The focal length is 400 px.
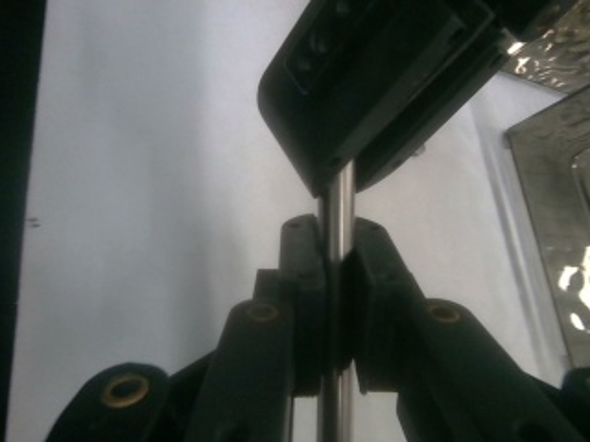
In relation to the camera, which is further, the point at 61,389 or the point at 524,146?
the point at 524,146

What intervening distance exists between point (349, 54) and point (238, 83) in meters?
0.104

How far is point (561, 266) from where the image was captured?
21.3cm

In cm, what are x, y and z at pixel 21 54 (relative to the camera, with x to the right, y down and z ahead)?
(-8.3, -5.0, 12.0)

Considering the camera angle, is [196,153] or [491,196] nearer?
[196,153]

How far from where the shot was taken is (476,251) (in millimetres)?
202

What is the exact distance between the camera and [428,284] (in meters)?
0.177

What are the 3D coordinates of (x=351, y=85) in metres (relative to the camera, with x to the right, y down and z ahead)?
(0.009, -0.022, 0.064)

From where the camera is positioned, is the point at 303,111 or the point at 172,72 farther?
the point at 172,72

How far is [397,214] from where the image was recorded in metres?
0.181

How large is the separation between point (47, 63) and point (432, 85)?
0.382 feet

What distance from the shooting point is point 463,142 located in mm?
224

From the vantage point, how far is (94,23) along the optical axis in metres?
0.136

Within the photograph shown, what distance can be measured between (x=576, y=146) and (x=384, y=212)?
118 millimetres

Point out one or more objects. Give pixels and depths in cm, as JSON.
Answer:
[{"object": "metal utensil handle", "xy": [336, 209], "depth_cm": 7.7}]

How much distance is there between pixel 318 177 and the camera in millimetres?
70

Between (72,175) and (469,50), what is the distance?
0.108 metres

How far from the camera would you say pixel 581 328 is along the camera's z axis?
0.666 feet
